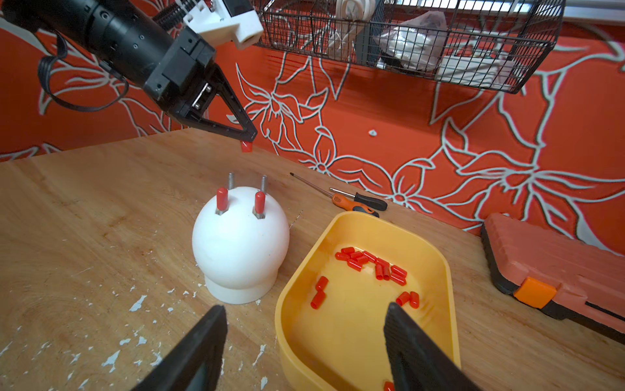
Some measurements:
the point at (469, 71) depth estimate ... 32.4 cm
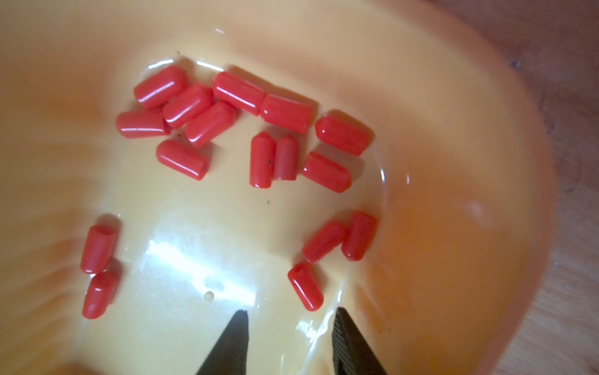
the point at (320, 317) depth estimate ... 12.9 cm
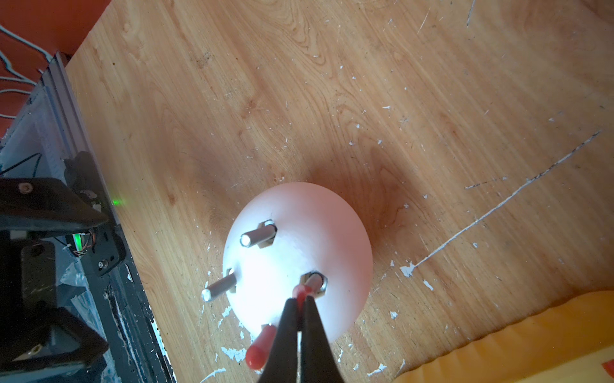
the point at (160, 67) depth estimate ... 33.1 cm
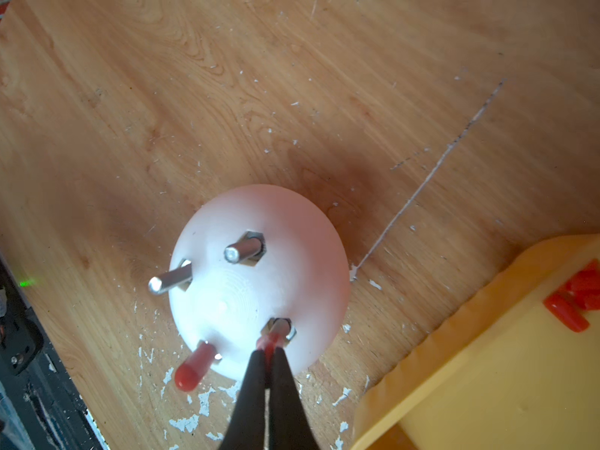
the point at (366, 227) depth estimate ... 22.4 cm
